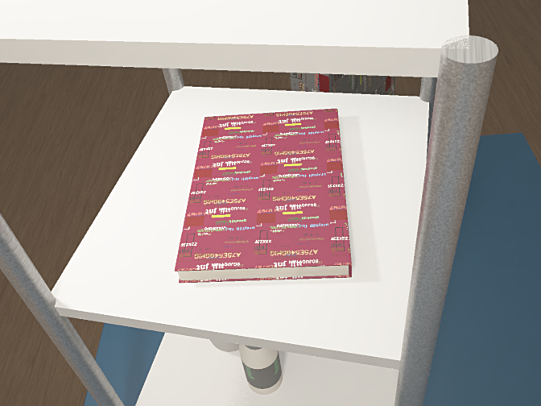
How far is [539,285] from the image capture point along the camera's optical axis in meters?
0.745

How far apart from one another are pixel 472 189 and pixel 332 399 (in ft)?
1.401

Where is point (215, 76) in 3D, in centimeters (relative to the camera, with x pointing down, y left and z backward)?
(-57.0, 24.8, -246.4)

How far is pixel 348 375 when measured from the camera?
2.184 feet

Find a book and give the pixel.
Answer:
(266, 200)

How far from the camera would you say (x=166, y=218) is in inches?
20.81

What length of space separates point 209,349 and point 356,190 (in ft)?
1.033

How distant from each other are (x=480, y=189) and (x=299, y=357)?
1.364 ft

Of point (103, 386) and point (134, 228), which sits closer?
point (134, 228)

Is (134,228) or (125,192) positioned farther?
(125,192)

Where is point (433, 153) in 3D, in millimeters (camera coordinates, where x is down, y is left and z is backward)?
(-23, -75, -254)

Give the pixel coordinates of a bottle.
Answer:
(262, 368)

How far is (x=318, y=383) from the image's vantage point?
2.172ft

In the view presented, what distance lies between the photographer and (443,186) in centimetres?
26.1

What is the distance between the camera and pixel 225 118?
1.987 ft

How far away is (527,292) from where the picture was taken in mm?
739

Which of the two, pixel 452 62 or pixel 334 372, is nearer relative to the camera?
pixel 452 62

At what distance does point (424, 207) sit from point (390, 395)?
0.431m

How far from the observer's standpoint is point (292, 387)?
2.171 ft
